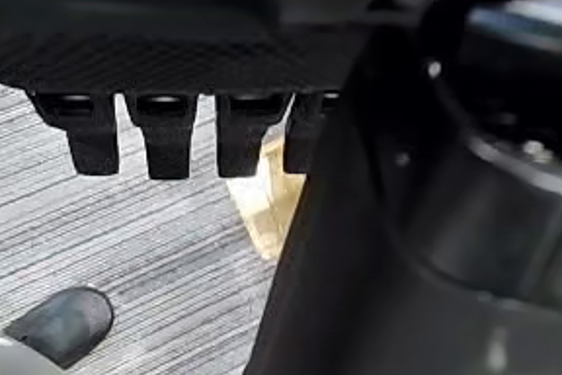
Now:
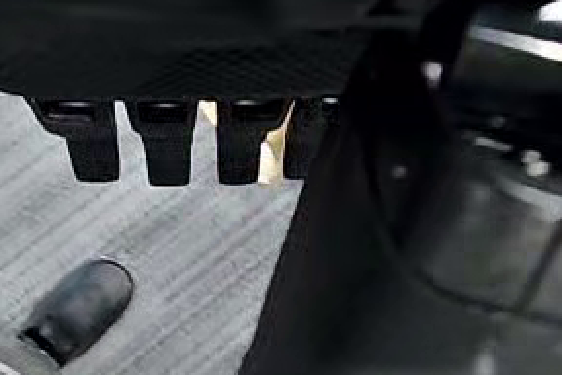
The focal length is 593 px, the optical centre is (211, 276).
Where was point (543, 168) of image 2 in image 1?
on the gripper
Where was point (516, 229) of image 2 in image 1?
on the gripper
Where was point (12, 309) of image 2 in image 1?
out of view
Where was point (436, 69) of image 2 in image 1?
on the gripper
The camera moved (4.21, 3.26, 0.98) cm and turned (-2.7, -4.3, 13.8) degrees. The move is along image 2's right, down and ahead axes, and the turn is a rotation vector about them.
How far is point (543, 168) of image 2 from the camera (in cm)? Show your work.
Match in image 1: it moves with the camera, so can't triangulate
Estimated depth ≈ 4.4 cm
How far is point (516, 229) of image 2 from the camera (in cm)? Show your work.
Match in image 1: it moves with the camera, so can't triangulate
Estimated depth ≈ 4.4 cm
